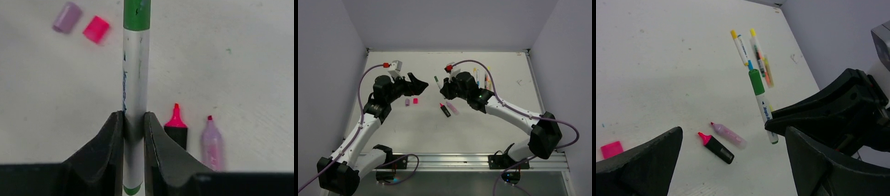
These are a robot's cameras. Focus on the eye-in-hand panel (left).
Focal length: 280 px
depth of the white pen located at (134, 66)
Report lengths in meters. 0.13 meters
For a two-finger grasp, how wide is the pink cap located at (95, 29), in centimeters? 3 centimeters
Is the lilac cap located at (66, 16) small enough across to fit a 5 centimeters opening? Yes
